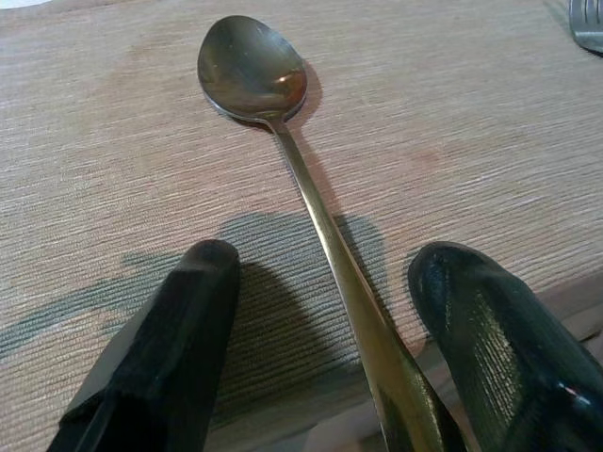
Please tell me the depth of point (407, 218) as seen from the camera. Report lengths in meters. Point (407, 218) has a depth from the camera of 0.119 m.
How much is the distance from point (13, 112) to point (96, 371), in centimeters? Point (96, 371) lies at a distance from point (13, 112) of about 14.0 cm.
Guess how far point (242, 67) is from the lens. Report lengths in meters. Point (242, 67) is at a depth of 0.146 m.
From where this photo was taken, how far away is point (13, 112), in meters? From where the picture was taken, point (13, 112) is about 0.151 m away.
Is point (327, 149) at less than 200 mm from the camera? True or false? true
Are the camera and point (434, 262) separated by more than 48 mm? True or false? true
